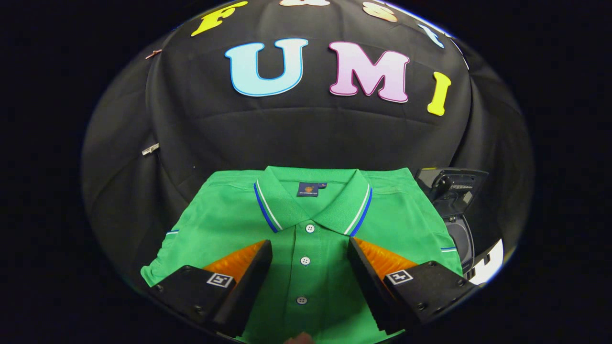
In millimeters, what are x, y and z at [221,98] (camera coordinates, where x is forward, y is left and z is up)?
(513, 381, 400)

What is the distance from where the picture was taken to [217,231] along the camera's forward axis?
0.15 metres

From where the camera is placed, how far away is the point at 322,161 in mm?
749

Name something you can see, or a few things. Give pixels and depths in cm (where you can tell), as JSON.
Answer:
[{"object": "table", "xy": [143, 215]}, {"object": "green polo shirt", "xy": [306, 224], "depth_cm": 16.5}, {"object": "small dark toy washing machine", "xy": [452, 200]}, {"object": "small metal clip", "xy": [150, 149]}]

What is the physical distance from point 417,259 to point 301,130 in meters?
0.65

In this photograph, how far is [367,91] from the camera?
1.744ft

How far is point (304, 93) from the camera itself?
21.39 inches

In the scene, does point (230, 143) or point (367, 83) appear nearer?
point (367, 83)

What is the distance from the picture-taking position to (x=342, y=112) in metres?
0.60

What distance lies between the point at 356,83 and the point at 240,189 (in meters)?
0.63

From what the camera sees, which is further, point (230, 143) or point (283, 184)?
point (230, 143)

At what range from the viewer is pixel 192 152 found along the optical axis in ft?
2.22

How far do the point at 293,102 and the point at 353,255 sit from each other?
63.0 centimetres

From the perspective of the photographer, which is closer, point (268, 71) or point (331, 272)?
point (331, 272)

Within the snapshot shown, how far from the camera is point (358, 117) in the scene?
610 mm

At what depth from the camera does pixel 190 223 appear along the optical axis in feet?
0.52

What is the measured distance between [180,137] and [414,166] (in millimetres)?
1320

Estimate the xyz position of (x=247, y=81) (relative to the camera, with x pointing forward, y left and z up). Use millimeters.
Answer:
(484, 251, 453)
